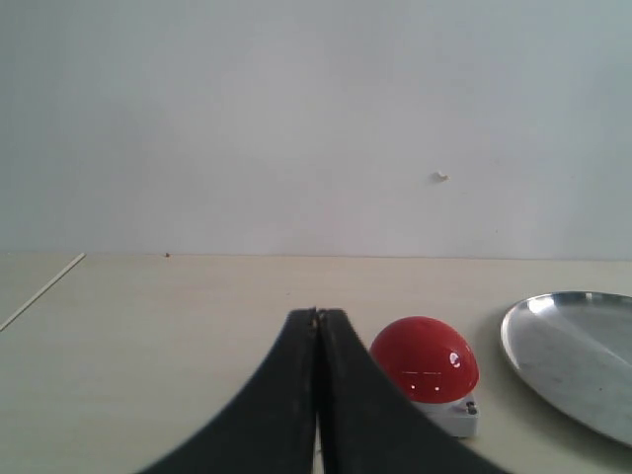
Less than 75 centimeters between the lens and the plate near x=578, y=356? (yes/no)
Answer:
yes
From where this photo was taken, how far away is the spot at x=581, y=388?
Answer:
about 44.7 centimeters
Along the viewing direction, how far away is the spot at x=462, y=268?
Answer:
about 69.0 centimeters
Which would the camera see as farther away: the spot at x=609, y=91 or the red button near x=425, y=358?
Answer:
the spot at x=609, y=91
How far is the spot at x=183, y=340 from me, looking through this camera?
Answer:
about 52.5 centimeters
The spot at x=58, y=22 — depth?
Answer:
about 60.3 centimeters
I want to know how far the spot at x=555, y=211 is from the camera.
Answer:
about 68.0 centimeters
What's the straight distance from the red button near x=425, y=358 over to the plate near x=578, y=356?
Answer:
about 19.9 centimeters
